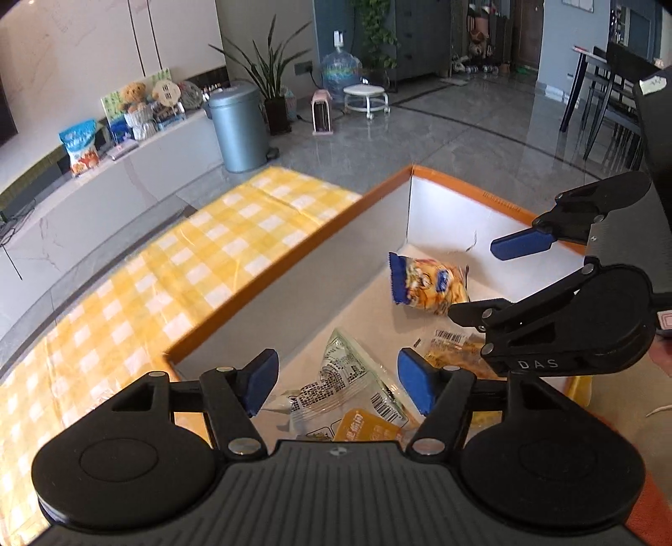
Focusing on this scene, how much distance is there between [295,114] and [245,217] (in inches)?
67.45

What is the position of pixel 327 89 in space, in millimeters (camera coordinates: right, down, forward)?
(-67, -1321, 1876)

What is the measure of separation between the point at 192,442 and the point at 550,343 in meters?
0.126

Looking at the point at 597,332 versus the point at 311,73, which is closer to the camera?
the point at 597,332

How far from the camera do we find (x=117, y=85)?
100.3cm

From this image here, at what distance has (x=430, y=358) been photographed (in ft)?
0.831

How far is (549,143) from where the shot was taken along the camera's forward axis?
1.585 m

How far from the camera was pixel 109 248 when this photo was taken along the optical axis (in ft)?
3.658

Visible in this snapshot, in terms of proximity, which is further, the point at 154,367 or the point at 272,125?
the point at 272,125

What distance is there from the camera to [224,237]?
0.416 m

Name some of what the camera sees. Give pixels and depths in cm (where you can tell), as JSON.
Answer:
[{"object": "yellow checked tablecloth", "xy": [167, 261], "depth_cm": 39.4}, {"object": "grey bin", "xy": [239, 125], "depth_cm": 124.3}, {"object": "orange-rimmed white box", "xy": [293, 251], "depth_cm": 22.6}, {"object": "white stool", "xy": [365, 97], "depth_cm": 169.4}, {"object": "orange packet", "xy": [365, 428]}, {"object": "clear green-printed packet", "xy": [348, 378]}]

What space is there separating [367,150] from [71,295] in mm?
1525

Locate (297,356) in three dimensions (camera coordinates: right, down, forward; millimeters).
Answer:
(-37, 71, 284)

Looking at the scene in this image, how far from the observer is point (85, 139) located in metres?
0.989

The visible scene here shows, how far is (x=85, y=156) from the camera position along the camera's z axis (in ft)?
3.319

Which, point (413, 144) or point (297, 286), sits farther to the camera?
point (413, 144)

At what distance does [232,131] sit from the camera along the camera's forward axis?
125.9cm

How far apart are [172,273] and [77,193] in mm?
1113
